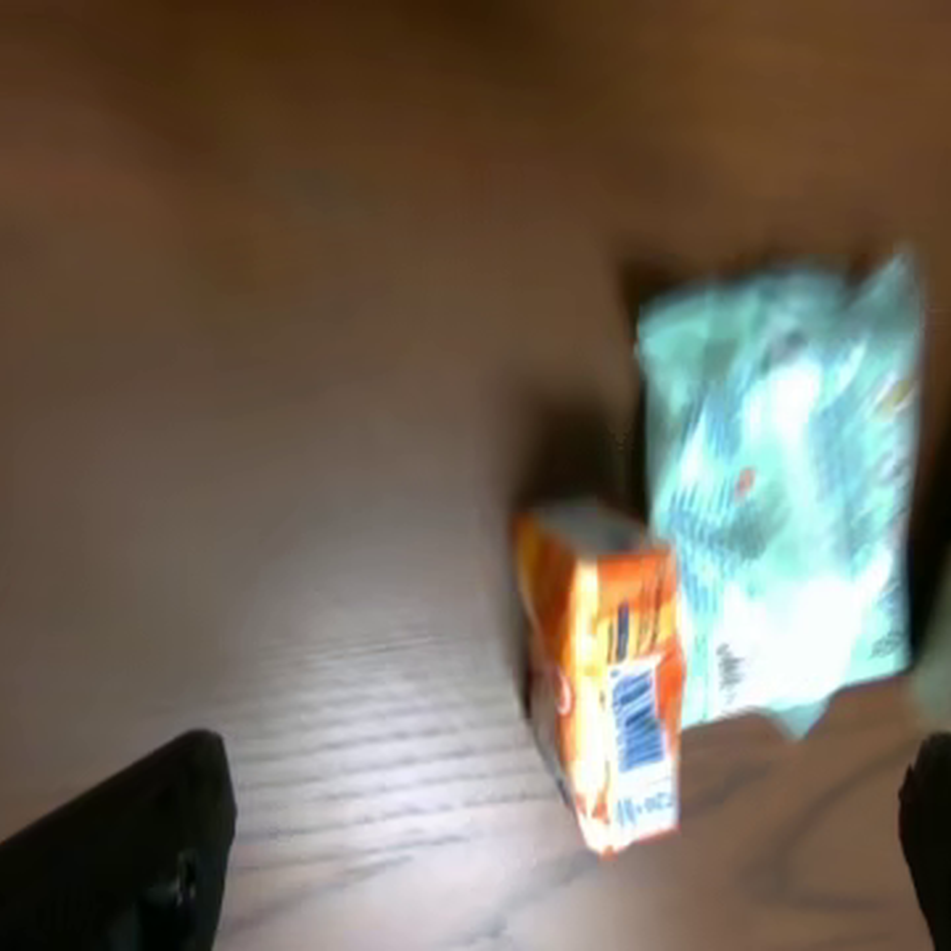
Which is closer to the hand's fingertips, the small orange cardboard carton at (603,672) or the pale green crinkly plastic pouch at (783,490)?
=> the small orange cardboard carton
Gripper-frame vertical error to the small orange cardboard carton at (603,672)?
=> down by 0.053 m
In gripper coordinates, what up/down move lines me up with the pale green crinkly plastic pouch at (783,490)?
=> down by 0.031 m
